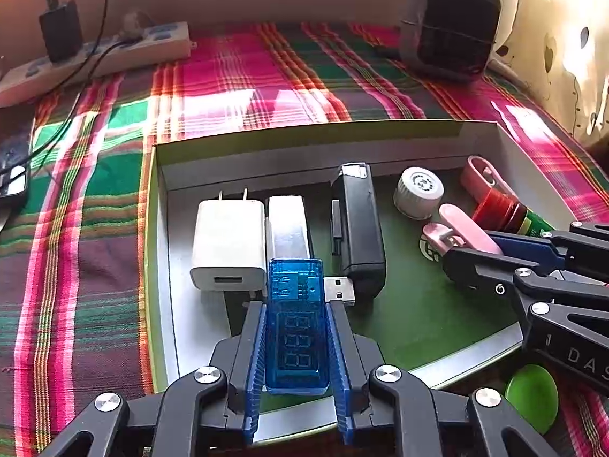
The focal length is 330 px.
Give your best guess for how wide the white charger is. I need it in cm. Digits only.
3.2
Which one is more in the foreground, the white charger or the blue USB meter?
blue USB meter
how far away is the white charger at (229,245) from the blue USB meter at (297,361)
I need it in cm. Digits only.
5.9
